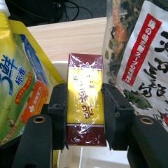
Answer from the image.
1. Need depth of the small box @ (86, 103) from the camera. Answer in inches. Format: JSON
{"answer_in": 3.9}
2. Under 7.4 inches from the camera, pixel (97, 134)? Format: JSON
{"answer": true}
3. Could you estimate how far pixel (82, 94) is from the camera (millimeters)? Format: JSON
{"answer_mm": 102}
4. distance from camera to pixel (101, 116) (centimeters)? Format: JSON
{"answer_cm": 9.5}
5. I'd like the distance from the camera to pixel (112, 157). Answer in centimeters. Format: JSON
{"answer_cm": 23.1}
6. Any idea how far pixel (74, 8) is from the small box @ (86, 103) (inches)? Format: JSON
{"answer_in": 59.7}
